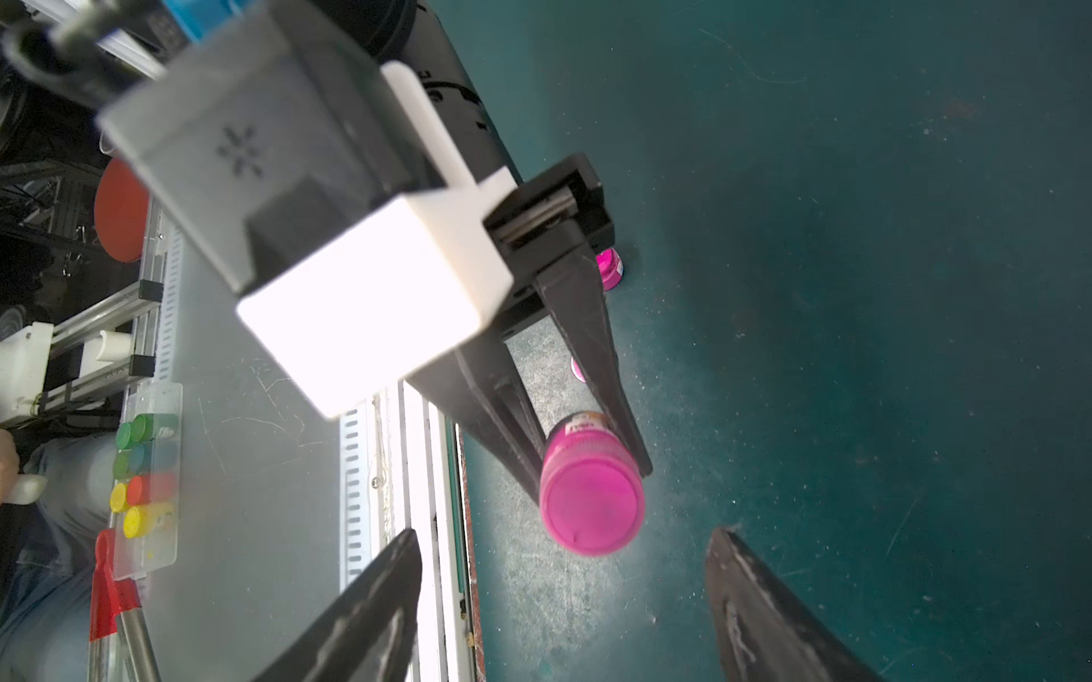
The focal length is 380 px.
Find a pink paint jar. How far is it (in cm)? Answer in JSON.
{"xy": [589, 491], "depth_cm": 11.1}
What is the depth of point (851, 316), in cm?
26.4
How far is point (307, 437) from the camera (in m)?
0.430
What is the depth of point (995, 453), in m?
0.225
